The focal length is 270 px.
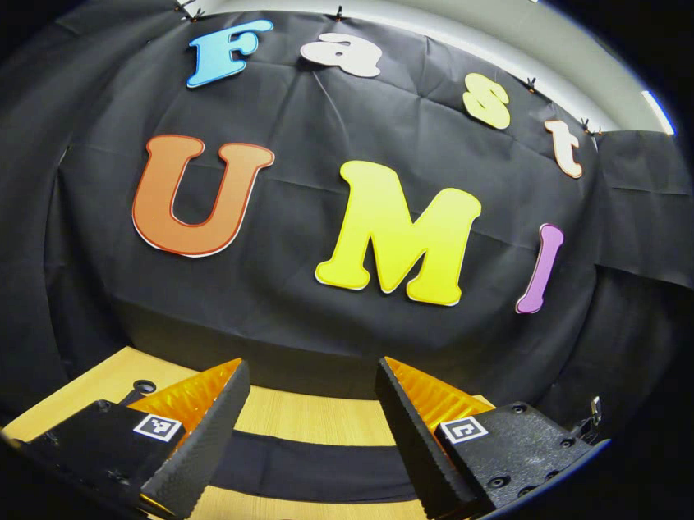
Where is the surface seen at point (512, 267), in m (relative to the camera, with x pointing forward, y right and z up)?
(0.589, 0.435, -0.023)

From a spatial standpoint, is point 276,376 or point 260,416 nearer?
point 260,416

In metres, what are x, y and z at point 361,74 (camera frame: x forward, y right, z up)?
(0.519, 0.055, 0.545)

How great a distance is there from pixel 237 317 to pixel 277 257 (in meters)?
0.164

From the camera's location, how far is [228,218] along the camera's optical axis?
0.495 meters

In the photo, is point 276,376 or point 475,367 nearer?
point 276,376

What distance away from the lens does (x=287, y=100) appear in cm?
50.8

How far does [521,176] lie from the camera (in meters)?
0.593

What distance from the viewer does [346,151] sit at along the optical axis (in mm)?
525

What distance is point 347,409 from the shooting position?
549mm

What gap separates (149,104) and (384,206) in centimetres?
68.9

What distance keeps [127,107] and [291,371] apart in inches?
34.69

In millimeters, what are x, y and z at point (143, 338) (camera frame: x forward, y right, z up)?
(489, -508, -231)

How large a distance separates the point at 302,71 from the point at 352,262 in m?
0.575

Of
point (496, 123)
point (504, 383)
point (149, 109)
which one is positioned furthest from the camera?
point (504, 383)

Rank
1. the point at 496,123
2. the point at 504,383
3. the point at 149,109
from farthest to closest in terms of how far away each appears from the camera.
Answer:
1. the point at 504,383
2. the point at 496,123
3. the point at 149,109

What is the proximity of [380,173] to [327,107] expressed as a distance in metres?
0.227

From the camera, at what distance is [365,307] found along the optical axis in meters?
0.542

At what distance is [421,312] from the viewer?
1.850 feet

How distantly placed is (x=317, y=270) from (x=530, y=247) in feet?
1.861

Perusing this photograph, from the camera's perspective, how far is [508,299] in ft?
1.970

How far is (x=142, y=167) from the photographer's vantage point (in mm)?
452

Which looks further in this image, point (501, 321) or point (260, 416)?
point (501, 321)
